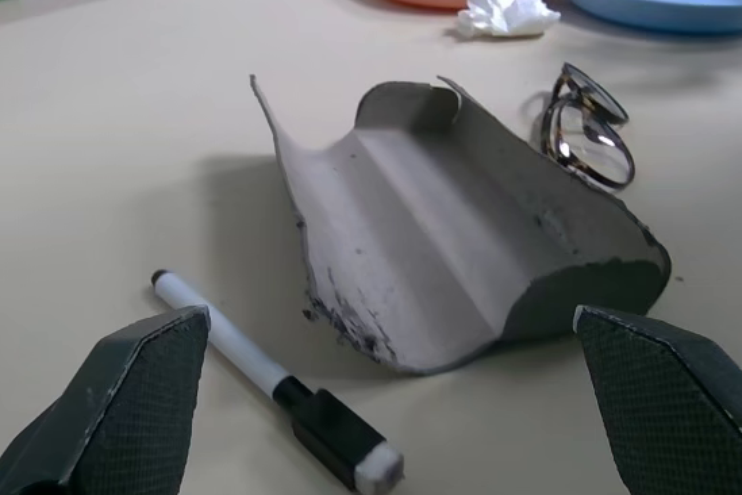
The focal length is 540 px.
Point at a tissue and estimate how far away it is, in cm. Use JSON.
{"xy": [495, 12], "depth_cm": 41.1}
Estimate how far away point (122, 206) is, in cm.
22.6
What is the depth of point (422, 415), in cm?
14.7
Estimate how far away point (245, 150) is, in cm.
26.6
